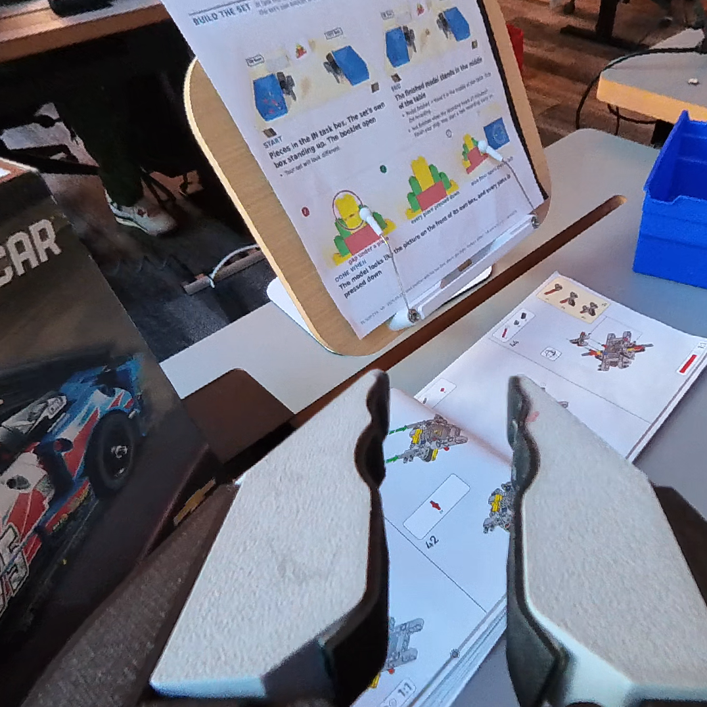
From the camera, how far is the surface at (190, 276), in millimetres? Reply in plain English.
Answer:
The depth of the surface at (190, 276) is 1921 millimetres.
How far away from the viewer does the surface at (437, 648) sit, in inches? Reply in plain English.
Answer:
The surface at (437, 648) lies at roughly 12.5 inches from the camera.
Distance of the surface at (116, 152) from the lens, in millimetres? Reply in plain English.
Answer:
The surface at (116, 152) appears at a camera distance of 2007 millimetres.
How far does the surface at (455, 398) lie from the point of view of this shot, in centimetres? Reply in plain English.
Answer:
From where the picture was taken, the surface at (455, 398) is about 47.7 centimetres away.
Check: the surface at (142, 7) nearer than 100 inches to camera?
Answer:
Yes
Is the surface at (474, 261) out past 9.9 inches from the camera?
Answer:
Yes
